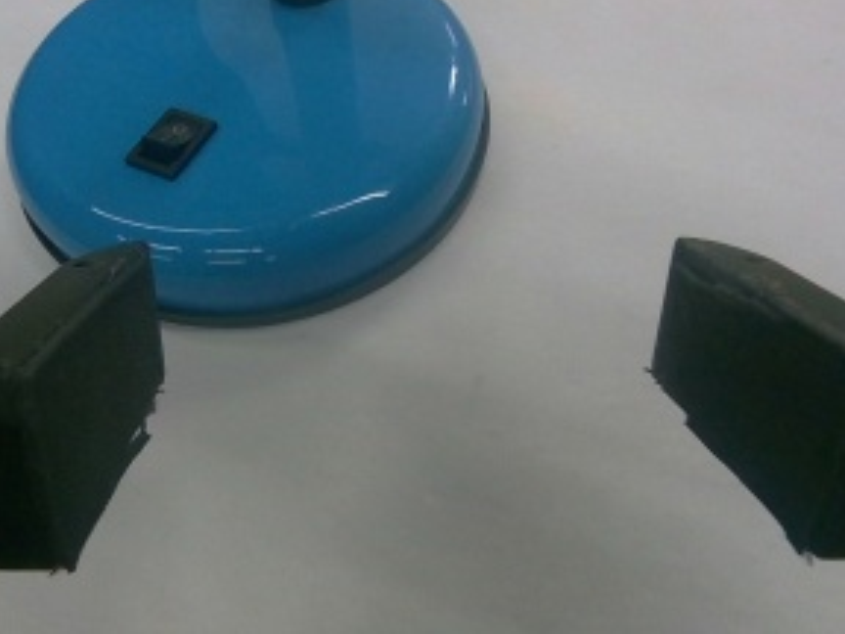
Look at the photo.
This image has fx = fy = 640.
Input: Does the rocker switch at column 171, row 145 have a width larger than 10 mm?
Output: yes
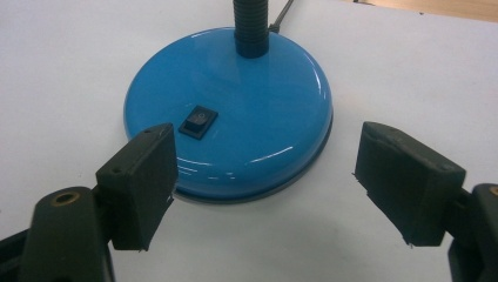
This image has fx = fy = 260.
Input: Does the small black rocker switch at column 199, row 121 have a width larger than 30 mm?
Output: no
